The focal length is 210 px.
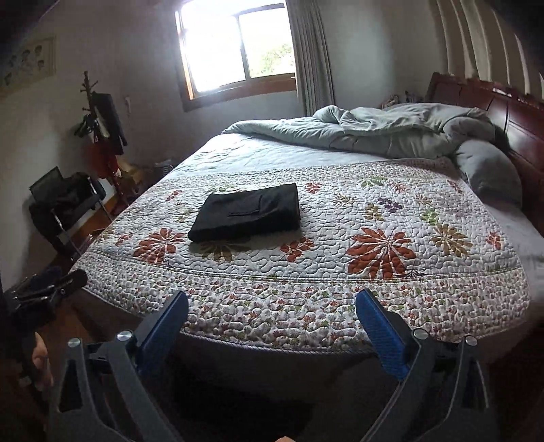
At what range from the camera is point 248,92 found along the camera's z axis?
1.934 meters

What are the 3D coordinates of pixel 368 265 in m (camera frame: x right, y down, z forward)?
(0.209, 0.073, 0.420)

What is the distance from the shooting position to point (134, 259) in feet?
1.832

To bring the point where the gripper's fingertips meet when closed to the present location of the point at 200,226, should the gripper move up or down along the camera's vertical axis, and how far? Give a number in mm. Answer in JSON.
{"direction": "up", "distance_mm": 53}

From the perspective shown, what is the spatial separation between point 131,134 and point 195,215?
9.030 feet

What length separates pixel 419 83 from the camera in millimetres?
1338

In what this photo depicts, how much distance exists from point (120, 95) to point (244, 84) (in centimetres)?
190.8

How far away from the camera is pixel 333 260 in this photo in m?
0.453

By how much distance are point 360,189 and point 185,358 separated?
2.406ft

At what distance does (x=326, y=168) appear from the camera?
881 mm

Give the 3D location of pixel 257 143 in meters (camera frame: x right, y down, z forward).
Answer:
(-0.109, -0.640, 1.420)

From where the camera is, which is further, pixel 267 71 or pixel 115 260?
pixel 267 71

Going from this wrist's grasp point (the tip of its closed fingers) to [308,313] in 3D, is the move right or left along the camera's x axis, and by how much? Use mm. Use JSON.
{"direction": "right", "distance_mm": 67}

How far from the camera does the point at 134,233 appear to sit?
68.6 centimetres

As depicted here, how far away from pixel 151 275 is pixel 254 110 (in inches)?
84.63

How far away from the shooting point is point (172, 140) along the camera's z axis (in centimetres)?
242.2

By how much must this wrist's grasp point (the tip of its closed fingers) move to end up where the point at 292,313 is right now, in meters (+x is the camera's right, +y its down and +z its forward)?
(0.036, 0.116, 0.240)

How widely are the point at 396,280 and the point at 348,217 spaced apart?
24.0 cm

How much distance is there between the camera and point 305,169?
90.8 centimetres

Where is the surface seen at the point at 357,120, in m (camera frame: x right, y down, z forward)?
(0.508, -0.663, 1.046)

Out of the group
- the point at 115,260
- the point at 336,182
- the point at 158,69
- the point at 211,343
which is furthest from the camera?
the point at 158,69

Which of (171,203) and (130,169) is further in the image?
(130,169)

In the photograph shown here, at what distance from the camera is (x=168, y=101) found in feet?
6.769

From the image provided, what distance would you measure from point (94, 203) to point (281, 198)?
1887 millimetres

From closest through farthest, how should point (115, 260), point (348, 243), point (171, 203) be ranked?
point (348, 243)
point (115, 260)
point (171, 203)

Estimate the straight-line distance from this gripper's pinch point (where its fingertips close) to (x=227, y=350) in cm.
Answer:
30.9

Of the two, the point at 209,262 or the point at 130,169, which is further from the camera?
the point at 130,169
